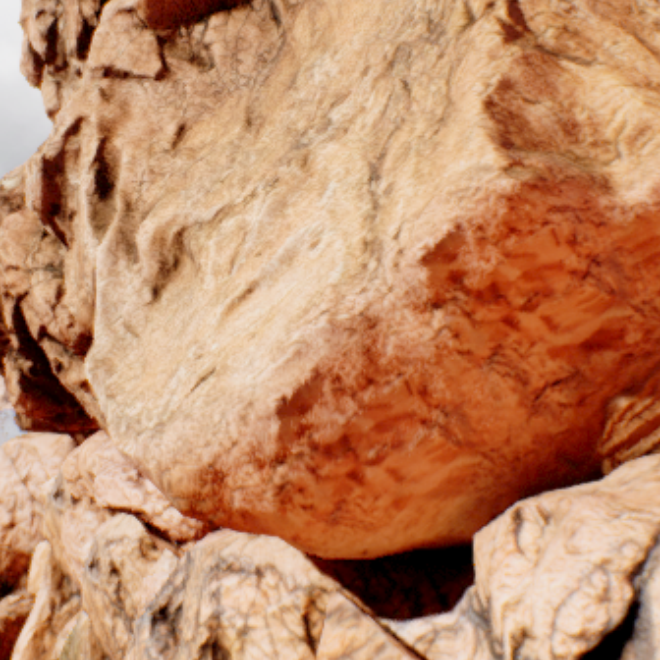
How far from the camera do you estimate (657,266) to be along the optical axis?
35.9ft

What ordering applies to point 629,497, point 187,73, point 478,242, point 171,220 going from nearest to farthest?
point 478,242 < point 629,497 < point 171,220 < point 187,73

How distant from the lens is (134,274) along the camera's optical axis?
41.0ft

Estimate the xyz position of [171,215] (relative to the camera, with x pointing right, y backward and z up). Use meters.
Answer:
(-3.28, -12.47, 2.36)

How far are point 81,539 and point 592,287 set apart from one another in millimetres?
27164

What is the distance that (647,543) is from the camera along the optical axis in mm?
9128

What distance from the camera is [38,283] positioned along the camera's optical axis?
54.7 ft

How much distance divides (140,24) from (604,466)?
553 inches

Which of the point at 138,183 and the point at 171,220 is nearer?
the point at 171,220

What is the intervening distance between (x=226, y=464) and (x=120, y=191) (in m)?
7.20

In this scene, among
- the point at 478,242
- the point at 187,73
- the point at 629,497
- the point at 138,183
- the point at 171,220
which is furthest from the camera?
the point at 187,73

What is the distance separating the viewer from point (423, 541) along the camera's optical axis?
11577 mm

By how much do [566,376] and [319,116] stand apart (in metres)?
6.53

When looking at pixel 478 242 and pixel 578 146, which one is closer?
pixel 478 242

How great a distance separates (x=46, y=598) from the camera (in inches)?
1464

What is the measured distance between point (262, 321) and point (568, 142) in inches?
227

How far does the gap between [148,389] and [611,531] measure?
22.7 ft

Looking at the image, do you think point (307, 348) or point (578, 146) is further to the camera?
point (578, 146)

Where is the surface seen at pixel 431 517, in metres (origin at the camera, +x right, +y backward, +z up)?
(1.46, -11.17, -2.86)

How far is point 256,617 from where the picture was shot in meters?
12.3

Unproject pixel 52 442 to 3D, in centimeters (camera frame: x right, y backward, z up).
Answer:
(-1949, -4315, -787)

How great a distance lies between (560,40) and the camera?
1151 centimetres

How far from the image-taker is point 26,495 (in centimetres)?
4370
